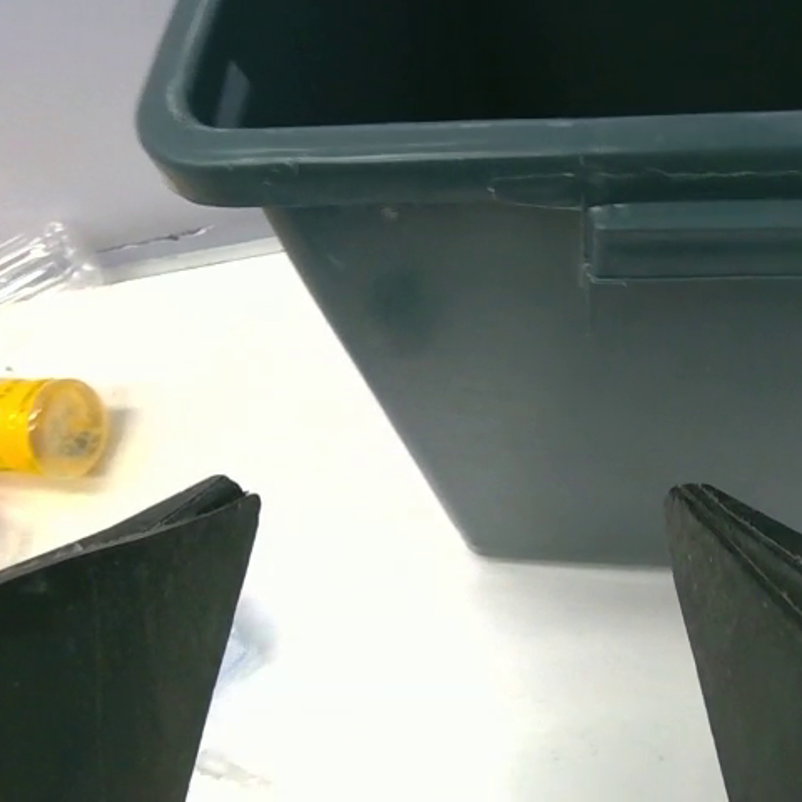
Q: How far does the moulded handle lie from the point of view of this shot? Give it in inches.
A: 5.4
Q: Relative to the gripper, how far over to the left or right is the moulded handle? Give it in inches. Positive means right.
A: 2.5
